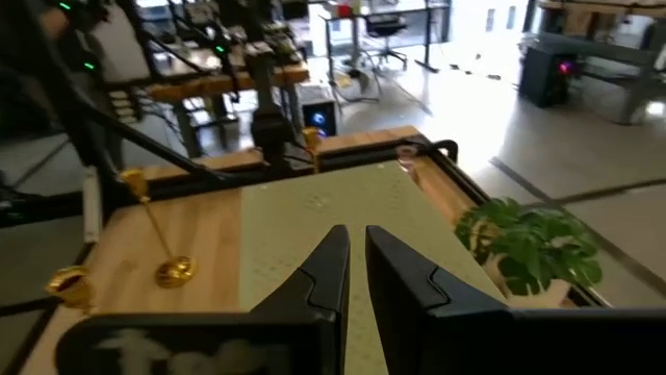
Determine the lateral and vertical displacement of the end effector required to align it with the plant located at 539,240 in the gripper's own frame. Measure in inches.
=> 8.9 in right and 5.3 in down.
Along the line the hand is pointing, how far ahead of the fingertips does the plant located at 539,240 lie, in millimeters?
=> 243 mm.
